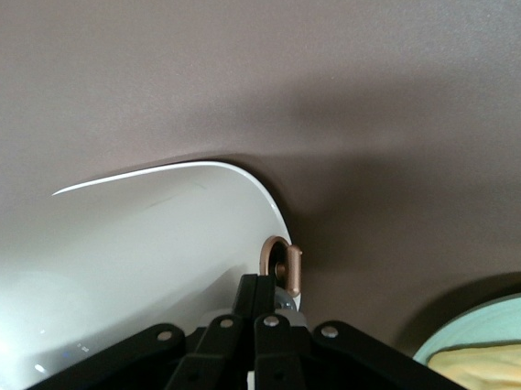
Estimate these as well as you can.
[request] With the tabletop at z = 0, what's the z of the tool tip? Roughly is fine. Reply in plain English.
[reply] The tips are 3 in up.
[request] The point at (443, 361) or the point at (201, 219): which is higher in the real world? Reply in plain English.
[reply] The point at (201, 219) is higher.
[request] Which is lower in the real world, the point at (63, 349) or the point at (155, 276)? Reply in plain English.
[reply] The point at (155, 276) is lower.
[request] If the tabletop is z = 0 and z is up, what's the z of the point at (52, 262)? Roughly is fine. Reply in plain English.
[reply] Its height is 5 in.
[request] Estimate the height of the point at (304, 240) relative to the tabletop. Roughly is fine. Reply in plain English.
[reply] Its height is 0 in.
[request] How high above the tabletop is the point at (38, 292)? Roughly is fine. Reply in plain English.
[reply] Its height is 6 in.
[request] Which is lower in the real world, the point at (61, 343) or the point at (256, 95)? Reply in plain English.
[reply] It's the point at (256, 95).
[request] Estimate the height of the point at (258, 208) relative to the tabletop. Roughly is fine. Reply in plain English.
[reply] Its height is 1 in.
